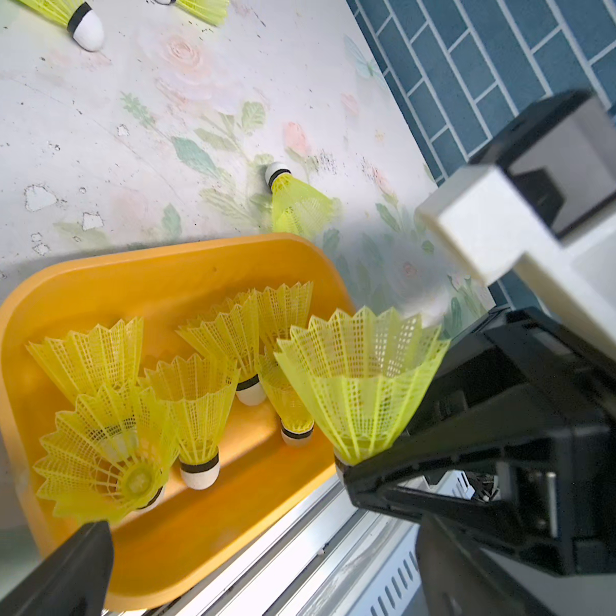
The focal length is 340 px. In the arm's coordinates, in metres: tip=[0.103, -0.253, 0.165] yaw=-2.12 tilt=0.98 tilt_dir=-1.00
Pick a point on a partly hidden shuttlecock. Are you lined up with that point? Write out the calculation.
Partly hidden shuttlecock: pixel (111, 445)
Going straight down, the gripper lands at: (139, 500)
Error right in the picture ≈ -0.019 m
Error up in the picture ≈ 0.027 m
Picture right, in the arm's axes = (cos(yaw), sin(yaw)) = (cos(-2.12), sin(-2.12)) = (-0.522, -0.853)
Picture up, in the arm's axes = (-sin(yaw), cos(yaw)) = (0.853, -0.522)
Move = error right × picture right + error up × picture up = -0.019 × (-0.522, -0.853) + 0.027 × (0.853, -0.522) = (0.033, 0.002) m
New position = tip + move = (0.103, -0.253) + (0.033, 0.002) = (0.136, -0.251) m
Distance to move = √(0.033² + 0.002²) = 0.033 m
Lined up (within 0.02 m)? 0.033 ≥ 0.02, so no
